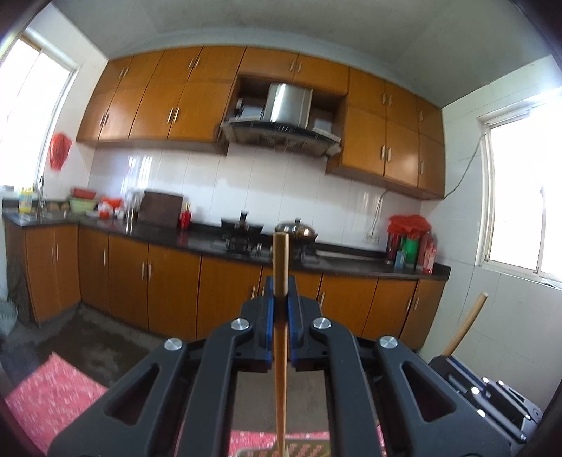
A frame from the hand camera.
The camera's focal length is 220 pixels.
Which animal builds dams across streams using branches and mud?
The beaver
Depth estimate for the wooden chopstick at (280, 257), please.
Around 0.1 m.
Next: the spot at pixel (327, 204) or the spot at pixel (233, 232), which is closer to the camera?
The spot at pixel (233, 232).
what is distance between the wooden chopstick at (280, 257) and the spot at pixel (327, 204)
Around 1.8 m.
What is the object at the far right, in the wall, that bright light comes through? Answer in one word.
Window
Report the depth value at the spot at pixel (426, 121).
Around 1.5 m.
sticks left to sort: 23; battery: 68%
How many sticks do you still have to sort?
23 sticks
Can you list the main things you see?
Cabinets, range hood, stove, counter, window, wooden sticks
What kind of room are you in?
A kitchen
